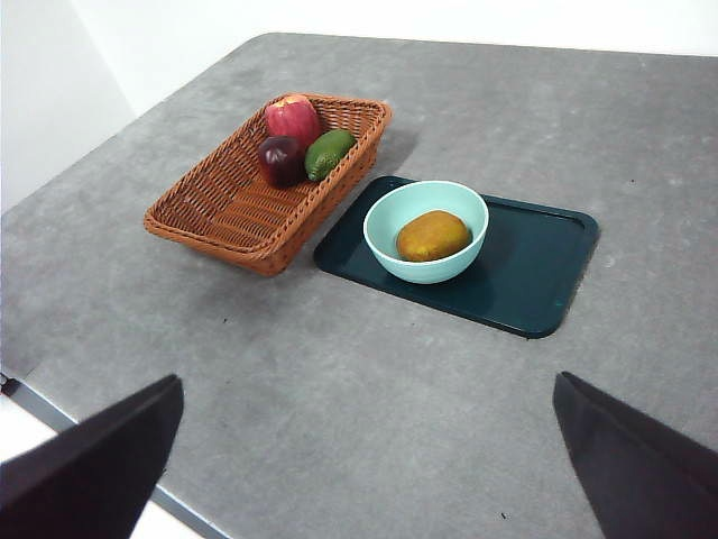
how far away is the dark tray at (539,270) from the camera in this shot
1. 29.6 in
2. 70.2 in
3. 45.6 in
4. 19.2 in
4. 19.2 in

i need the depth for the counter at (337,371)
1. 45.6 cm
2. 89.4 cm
1. 45.6 cm

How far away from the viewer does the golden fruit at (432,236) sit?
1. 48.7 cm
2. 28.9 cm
1. 48.7 cm

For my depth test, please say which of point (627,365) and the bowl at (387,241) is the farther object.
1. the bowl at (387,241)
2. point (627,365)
1. the bowl at (387,241)

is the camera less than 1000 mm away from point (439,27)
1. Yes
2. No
1. Yes

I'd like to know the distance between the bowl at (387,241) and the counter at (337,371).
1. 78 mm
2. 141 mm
2. 141 mm

